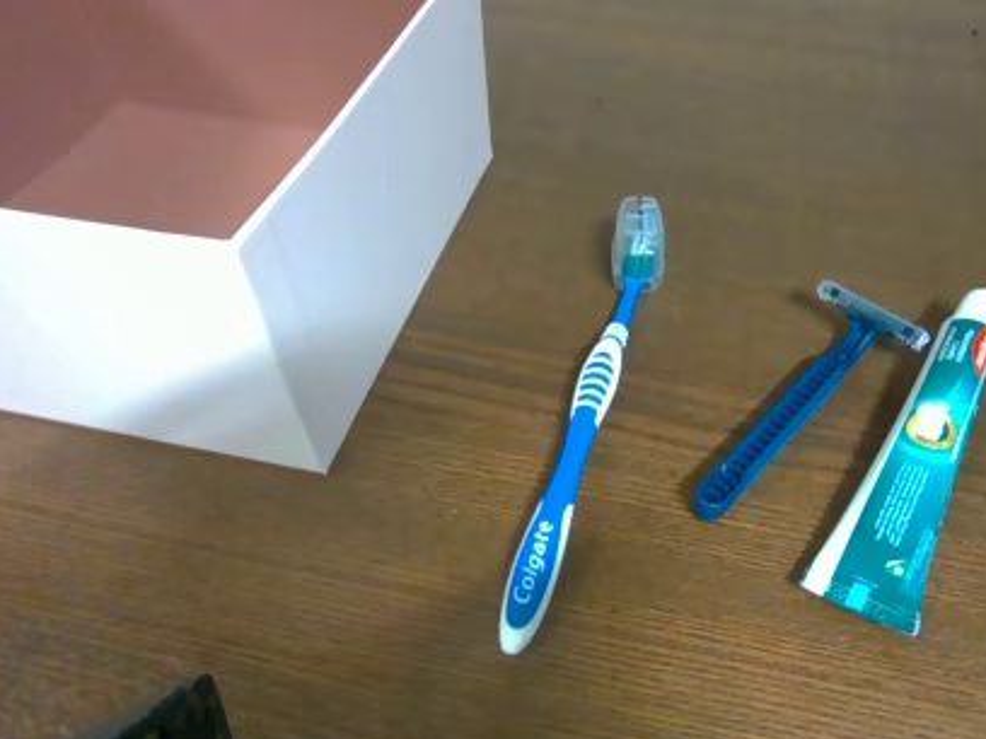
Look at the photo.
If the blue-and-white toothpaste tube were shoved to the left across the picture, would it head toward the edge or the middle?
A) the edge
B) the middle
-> B
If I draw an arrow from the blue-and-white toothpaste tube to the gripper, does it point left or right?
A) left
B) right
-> A
